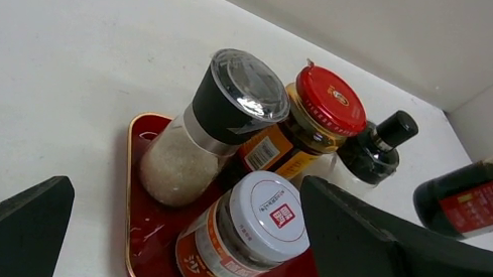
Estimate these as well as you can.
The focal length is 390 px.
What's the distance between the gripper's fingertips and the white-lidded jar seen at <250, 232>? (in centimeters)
10.7 centimeters
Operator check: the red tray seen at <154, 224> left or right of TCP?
Left
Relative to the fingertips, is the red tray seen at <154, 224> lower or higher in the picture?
Lower
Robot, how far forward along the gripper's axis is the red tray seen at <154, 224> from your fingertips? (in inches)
2.7 inches
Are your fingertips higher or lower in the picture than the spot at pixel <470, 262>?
Higher
